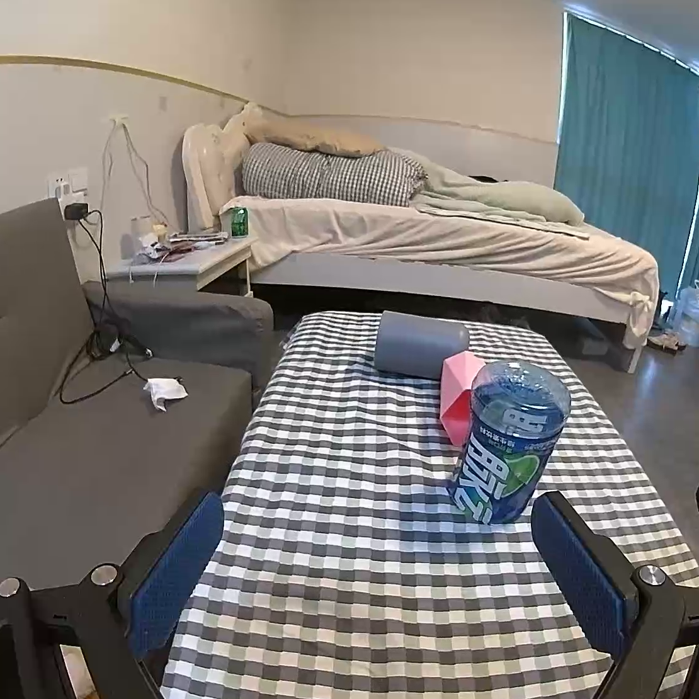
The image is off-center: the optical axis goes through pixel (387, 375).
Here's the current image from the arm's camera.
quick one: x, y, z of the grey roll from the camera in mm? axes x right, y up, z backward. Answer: [42, 44, -426]
